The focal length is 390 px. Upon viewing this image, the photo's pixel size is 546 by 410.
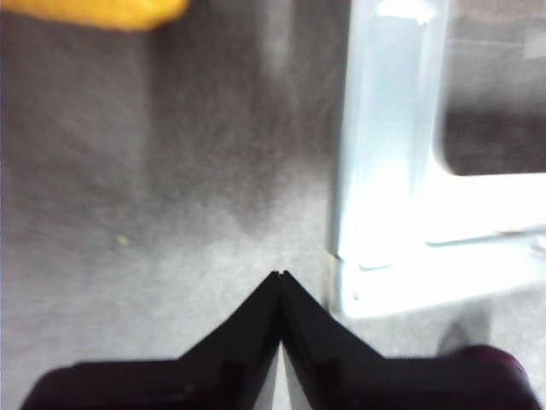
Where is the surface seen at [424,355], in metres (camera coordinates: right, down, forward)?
(0.079, 0.082, 0.212)

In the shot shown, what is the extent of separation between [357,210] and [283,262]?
56mm

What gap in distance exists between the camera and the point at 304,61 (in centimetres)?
14.0

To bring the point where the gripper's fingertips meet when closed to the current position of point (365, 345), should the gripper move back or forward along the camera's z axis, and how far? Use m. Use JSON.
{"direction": "back", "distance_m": 0.040}

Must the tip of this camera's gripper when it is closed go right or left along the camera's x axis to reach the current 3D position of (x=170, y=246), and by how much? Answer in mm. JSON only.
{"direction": "left", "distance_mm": 41}

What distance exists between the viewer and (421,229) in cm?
12.5

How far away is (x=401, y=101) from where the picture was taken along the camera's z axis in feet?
0.376

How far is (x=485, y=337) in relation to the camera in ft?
0.749

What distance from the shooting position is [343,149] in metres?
0.129

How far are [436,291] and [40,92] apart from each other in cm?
13.8

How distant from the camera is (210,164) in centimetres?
13.8

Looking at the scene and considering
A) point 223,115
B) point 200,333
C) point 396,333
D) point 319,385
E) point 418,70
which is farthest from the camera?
point 396,333

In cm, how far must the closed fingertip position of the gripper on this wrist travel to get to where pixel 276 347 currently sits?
1.6

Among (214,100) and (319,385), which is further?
(214,100)

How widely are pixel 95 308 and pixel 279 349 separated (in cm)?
6.8

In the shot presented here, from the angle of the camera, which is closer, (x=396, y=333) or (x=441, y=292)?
(x=441, y=292)

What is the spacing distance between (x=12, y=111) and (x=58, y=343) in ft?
0.261

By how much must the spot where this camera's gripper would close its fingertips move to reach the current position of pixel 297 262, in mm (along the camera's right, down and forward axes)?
(7, -5, 41)

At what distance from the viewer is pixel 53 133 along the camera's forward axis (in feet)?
0.387

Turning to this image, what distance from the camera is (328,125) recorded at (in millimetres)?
151

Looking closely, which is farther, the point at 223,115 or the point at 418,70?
the point at 223,115

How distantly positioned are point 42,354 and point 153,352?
0.123 ft

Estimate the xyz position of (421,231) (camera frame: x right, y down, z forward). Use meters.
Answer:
(0.045, 0.008, 0.125)

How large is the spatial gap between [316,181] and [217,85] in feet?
0.176

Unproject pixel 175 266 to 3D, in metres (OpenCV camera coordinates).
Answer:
(-0.039, 0.023, 0.145)

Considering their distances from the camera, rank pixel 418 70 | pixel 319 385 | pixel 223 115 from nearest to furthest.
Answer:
1. pixel 319 385
2. pixel 418 70
3. pixel 223 115

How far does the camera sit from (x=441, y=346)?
21.5 cm
